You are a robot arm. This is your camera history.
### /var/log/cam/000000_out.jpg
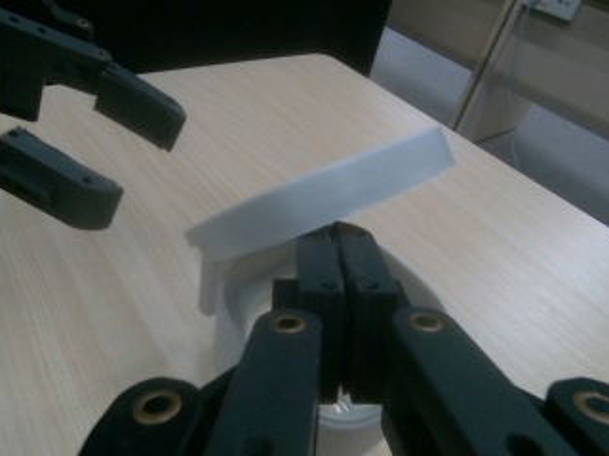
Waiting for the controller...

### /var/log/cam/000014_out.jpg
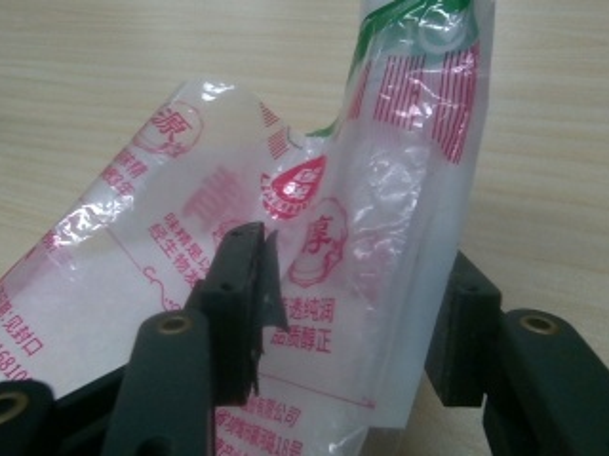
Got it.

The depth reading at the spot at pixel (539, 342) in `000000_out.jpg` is 284 mm.
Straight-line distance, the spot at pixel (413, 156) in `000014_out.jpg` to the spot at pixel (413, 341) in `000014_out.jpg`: 30 mm.
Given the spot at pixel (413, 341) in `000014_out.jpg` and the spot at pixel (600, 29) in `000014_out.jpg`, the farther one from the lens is the spot at pixel (600, 29) in `000014_out.jpg`.
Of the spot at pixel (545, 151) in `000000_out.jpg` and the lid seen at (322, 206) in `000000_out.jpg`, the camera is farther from the spot at pixel (545, 151) in `000000_out.jpg`.
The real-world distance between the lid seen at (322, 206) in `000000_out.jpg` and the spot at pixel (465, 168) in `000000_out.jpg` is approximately 386 mm.
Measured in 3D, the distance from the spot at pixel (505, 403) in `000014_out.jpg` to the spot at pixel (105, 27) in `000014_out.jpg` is 326 mm.
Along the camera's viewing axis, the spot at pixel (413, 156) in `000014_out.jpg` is 68 mm out.
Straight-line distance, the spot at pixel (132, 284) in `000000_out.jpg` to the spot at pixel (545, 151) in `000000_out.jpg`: 2205 mm.
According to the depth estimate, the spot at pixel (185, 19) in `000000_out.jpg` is 927 mm from the camera.
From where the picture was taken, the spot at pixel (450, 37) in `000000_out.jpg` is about 1648 mm away.
